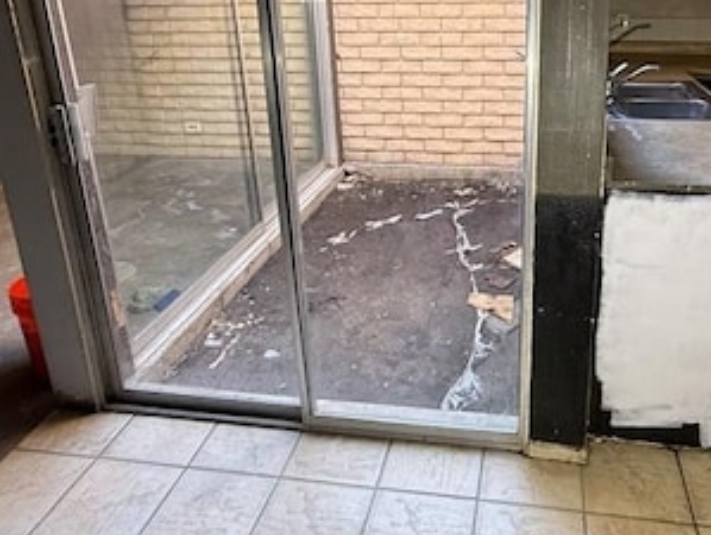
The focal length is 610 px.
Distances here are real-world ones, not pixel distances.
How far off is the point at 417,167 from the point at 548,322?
255cm

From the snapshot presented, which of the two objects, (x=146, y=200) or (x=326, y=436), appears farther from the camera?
(x=146, y=200)

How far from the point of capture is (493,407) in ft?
7.15

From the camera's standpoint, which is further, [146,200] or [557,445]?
[146,200]

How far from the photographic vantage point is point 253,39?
10.0 ft

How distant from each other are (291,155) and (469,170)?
7.77 feet

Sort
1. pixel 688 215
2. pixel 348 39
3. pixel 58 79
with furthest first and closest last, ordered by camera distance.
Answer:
pixel 348 39
pixel 58 79
pixel 688 215

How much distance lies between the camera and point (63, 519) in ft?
6.64

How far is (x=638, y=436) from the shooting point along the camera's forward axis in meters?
1.96

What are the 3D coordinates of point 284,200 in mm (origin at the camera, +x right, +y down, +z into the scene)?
(-203, -221, 1942)

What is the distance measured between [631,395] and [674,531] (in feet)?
1.18

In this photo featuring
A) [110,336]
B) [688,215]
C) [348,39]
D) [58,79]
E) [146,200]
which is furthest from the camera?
[348,39]

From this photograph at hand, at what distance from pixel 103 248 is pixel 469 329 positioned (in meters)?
1.40

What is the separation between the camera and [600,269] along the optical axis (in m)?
1.68

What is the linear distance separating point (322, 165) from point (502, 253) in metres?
1.56

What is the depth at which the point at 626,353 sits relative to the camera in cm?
180

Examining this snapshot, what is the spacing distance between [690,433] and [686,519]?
29 centimetres

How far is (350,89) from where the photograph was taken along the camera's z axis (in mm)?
4036

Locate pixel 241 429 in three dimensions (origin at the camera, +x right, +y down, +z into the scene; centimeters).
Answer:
(-35, 50, 227)

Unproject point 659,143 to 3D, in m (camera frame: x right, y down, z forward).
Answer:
(1.01, -0.40, 1.85)

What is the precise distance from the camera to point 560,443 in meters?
1.94

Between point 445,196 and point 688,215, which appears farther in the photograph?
point 445,196

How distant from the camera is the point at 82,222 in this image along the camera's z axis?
210 cm
